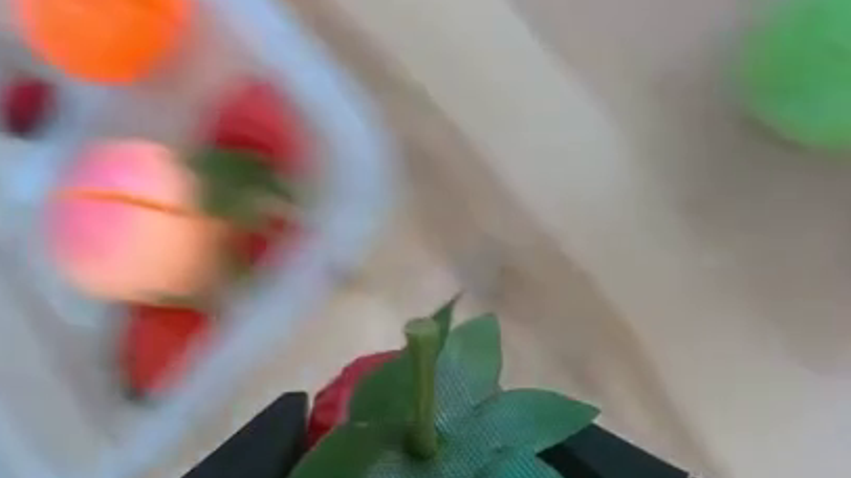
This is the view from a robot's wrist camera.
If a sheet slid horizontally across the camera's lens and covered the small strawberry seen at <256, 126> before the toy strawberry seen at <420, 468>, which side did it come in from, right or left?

Left

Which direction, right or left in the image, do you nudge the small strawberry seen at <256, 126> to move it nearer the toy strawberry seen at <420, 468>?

Right

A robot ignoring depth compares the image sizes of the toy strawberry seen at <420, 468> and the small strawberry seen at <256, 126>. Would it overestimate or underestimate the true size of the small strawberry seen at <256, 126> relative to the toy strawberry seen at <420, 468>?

Underestimate

